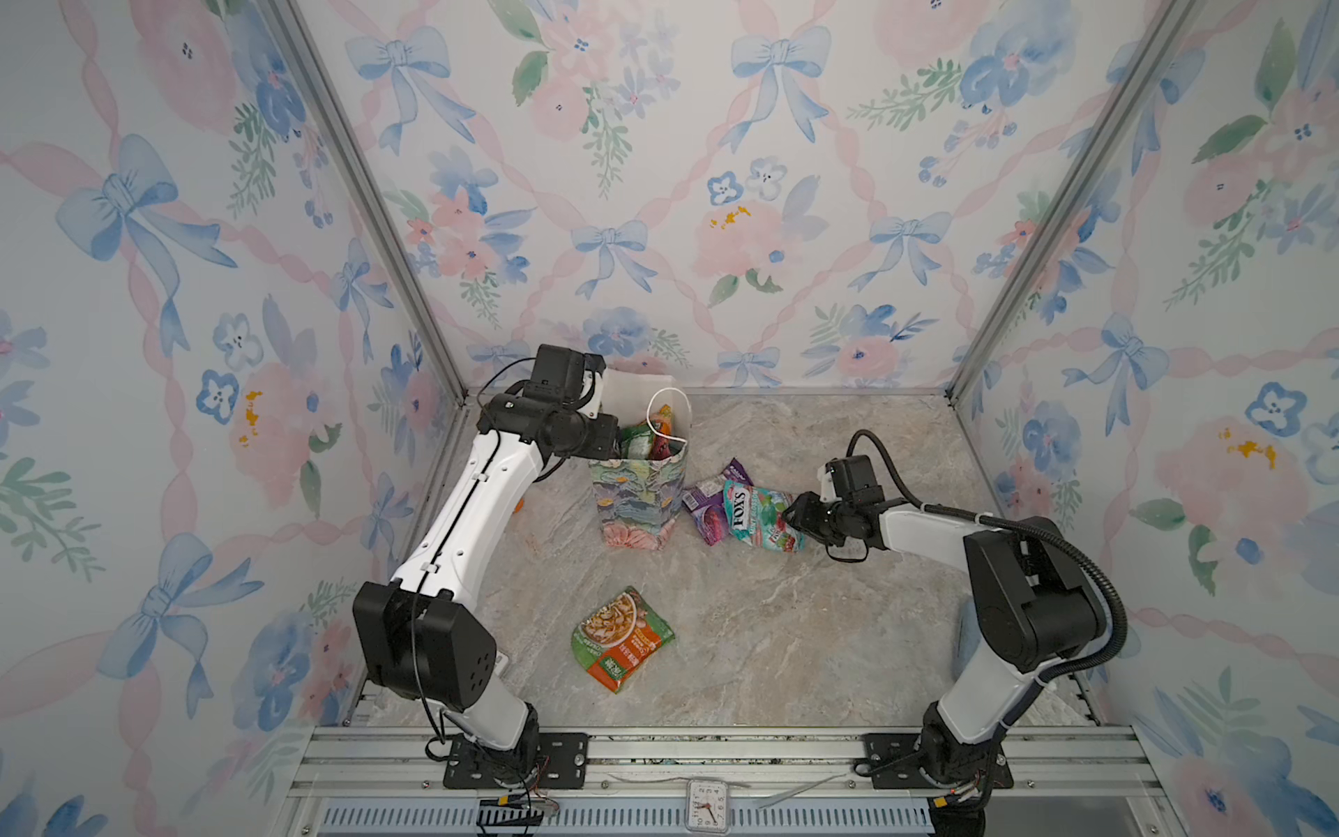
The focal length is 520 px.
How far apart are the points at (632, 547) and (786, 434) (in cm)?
43.2
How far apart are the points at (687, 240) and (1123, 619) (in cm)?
84.6
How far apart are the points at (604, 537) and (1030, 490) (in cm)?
83.3
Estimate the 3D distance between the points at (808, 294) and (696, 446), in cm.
39.4
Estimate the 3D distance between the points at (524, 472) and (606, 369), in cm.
27.2
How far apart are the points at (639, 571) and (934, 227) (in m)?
0.833
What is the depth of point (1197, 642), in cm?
68.3
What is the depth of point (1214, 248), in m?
0.670
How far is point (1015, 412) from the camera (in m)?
1.066
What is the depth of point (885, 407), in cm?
120.8
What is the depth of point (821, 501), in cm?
90.5
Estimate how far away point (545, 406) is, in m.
0.564
